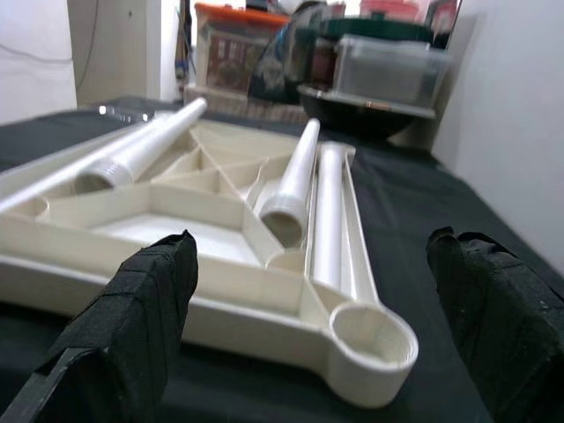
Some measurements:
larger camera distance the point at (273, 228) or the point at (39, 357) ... point at (273, 228)
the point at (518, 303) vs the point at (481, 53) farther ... point at (481, 53)
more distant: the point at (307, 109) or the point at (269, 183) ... point at (307, 109)
